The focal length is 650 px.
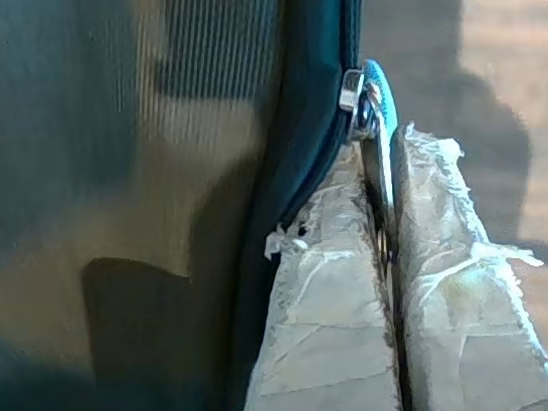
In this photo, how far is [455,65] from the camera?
22.4cm

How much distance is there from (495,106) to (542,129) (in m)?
0.020

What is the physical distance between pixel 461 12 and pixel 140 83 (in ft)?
0.367

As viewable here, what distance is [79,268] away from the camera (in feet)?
0.855

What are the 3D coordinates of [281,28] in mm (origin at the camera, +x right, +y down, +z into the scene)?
(3, -56, 204)

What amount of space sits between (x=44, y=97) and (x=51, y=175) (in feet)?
0.098

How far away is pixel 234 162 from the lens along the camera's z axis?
22.8cm

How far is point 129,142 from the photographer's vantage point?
229 millimetres

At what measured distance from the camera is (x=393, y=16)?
22.0 cm

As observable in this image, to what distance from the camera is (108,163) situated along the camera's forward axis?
235 millimetres

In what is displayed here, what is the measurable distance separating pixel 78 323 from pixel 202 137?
0.339ft

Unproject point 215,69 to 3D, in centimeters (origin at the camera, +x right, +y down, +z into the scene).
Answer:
(-1.9, -4.5, 21.2)

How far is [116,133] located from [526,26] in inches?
5.77

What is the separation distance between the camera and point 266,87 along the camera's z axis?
21.2cm

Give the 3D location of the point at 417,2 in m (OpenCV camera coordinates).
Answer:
(0.050, -0.070, 0.217)

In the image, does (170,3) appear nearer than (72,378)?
Yes

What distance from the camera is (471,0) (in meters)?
0.214

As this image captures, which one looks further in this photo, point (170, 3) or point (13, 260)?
point (13, 260)

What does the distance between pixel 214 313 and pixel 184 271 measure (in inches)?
0.81

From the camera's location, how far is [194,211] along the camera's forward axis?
23.7 centimetres
